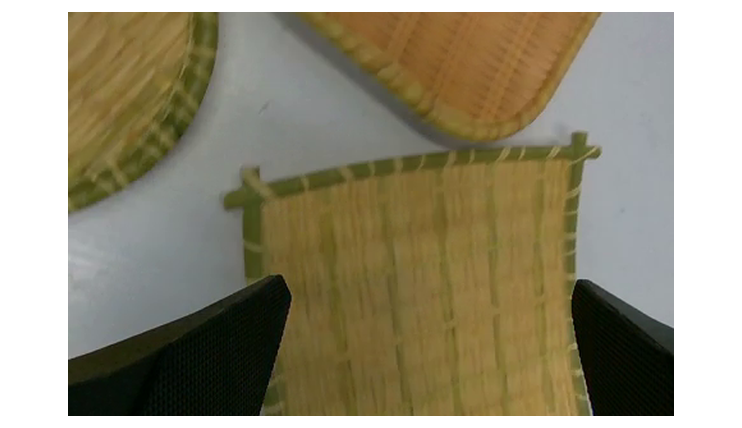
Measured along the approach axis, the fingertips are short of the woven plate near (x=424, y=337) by 0.06 metres.
